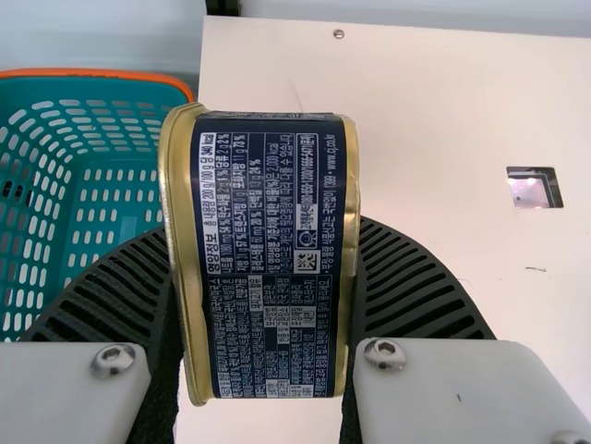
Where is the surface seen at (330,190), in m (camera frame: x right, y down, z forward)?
(0.009, -0.007, 0.090)

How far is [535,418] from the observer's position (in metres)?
0.06

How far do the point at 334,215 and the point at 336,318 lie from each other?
0.03 meters

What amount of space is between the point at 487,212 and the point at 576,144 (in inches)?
6.48

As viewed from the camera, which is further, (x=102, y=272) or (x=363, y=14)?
(x=363, y=14)

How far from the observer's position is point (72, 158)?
1.926 feet

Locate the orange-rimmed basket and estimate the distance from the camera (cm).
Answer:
(92,72), 46.7 cm

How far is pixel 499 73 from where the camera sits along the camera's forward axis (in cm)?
47.0

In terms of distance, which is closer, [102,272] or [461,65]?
[102,272]

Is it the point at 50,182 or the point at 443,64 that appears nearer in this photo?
the point at 443,64

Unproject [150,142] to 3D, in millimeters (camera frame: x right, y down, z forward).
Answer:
(-234, -118, 578)

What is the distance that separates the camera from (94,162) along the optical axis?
60.6 cm

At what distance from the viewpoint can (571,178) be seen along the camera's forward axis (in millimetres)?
432

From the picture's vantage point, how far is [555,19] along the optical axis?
1.709ft

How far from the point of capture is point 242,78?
428 millimetres

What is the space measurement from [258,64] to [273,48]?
3.1 centimetres

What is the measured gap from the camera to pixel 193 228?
92mm

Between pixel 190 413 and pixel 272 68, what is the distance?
38.0 centimetres

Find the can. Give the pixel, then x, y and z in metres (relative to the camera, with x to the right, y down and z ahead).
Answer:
(267, 250), at (-0.007, 0.009, 0.094)
